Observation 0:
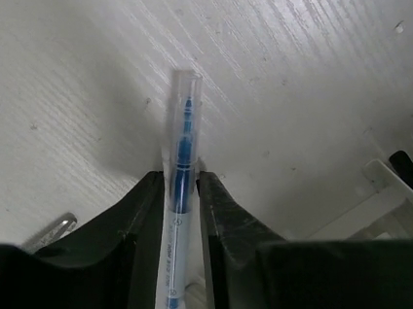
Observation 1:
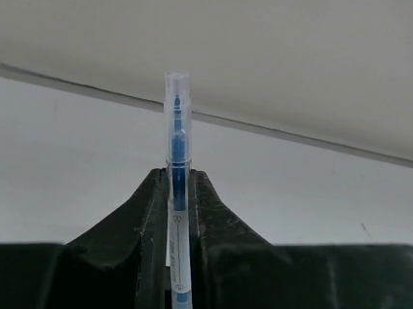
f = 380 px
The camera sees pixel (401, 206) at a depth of 527 mm.
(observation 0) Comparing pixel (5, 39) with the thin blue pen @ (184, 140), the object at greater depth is the thin blue pen @ (184, 140).
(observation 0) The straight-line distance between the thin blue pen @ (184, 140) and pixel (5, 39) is 69 mm.
